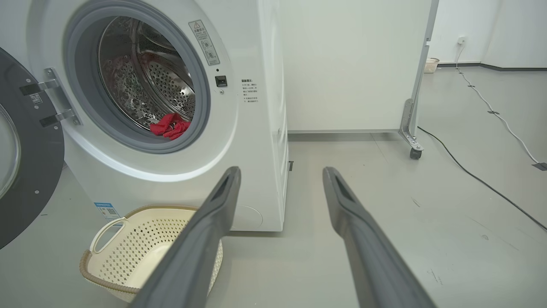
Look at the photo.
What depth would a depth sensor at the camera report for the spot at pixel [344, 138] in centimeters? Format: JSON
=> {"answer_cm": 110.7}
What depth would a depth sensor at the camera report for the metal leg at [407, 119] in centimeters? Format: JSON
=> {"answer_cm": 95.9}
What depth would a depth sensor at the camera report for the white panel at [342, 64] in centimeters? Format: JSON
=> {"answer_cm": 87.3}
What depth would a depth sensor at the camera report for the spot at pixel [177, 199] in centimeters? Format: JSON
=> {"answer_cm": 56.7}
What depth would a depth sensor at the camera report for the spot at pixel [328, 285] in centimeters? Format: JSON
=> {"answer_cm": 49.4}
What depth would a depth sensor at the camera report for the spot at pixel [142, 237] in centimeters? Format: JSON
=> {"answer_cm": 57.8}
